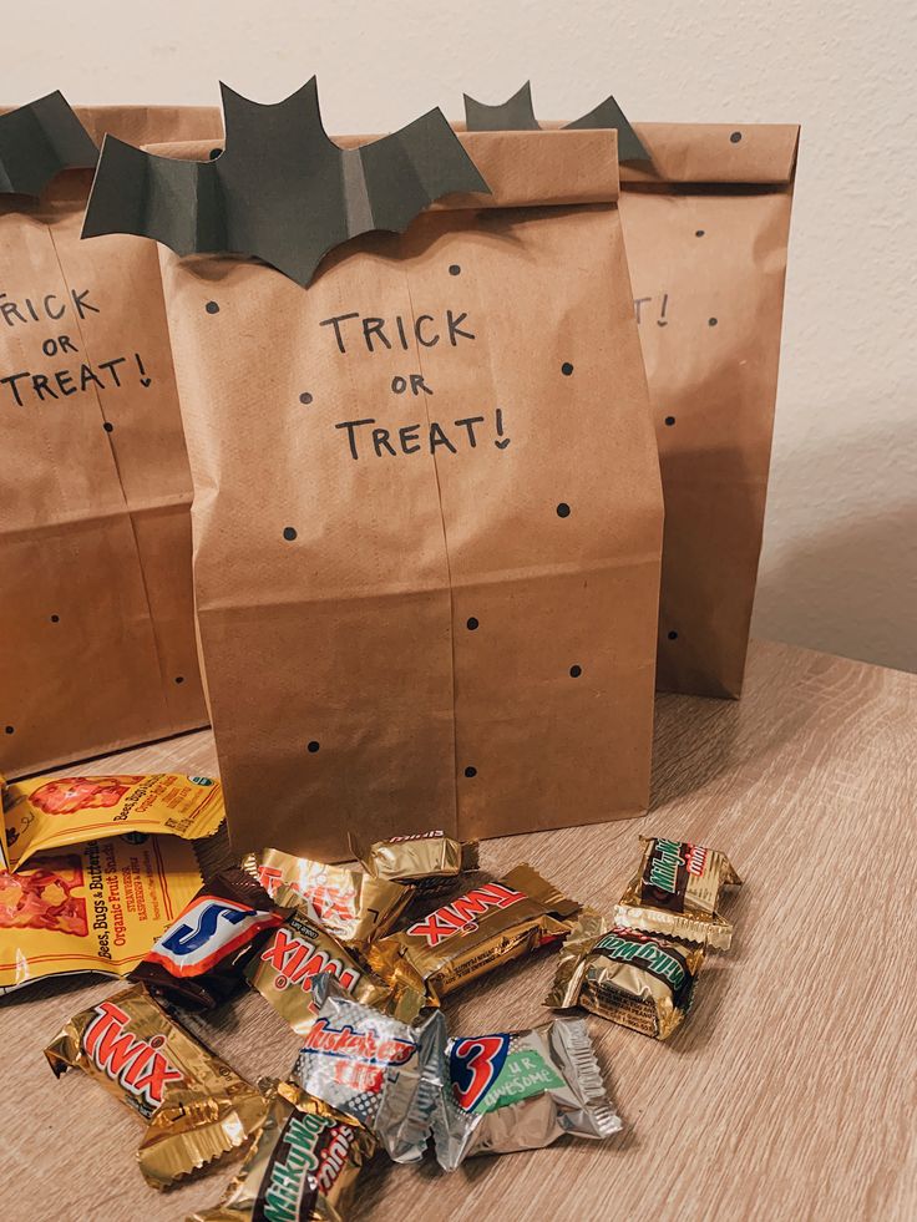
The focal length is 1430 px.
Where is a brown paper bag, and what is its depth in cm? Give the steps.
Location: (430, 512)
Edge pixels: (400, 831), (450, 133)
Apparent size = sqrt((450 - 400)^2 + (831 - 133)^2) = 700 px
True size: about 21.0 cm
Distance from the camera = focal length * true size / apparent size = 1430 * 21.0 / 700 = 42.9 cm
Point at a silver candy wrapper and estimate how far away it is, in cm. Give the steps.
Location: (373, 1069)
Edge pixels: (313, 982), (427, 1139)
Apparent size = sqrt((427 - 313)^2 + (1139 - 982)^2) = 194 px
True size: about 4.7 cm
Distance from the camera = focal length * true size / apparent size = 1430 * 4.7 / 194 = 34.6 cm
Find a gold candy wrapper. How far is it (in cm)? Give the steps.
Location: (160, 1083)
Edge pixels: (80, 1013), (234, 1147)
Apparent size = sqrt((234 - 80)^2 + (1147 - 1013)^2) = 204 px
True size: about 5.2 cm
Distance from the camera = focal length * true size / apparent size = 1430 * 5.2 / 204 = 36.5 cm
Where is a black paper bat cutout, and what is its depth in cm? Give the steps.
Location: (280, 186)
Edge pixels: (90, 204), (475, 167)
Apparent size = sqrt((475 - 90)^2 + (204 - 167)^2) = 387 px
True size: about 11.1 cm
Distance from the camera = focal length * true size / apparent size = 1430 * 11.1 / 387 = 41.0 cm
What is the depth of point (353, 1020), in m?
0.360
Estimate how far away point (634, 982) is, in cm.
37.8
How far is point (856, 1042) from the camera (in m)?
0.374
